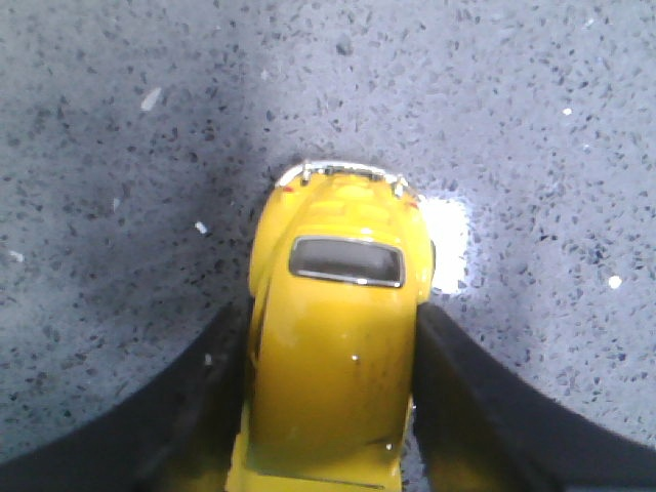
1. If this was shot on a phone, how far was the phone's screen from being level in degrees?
6
